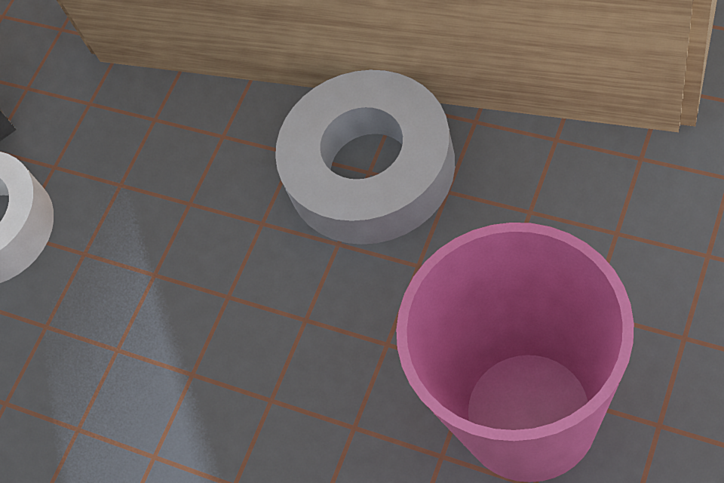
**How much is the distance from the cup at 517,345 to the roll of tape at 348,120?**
about 11.5 centimeters

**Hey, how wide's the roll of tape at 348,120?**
about 6.6 centimeters

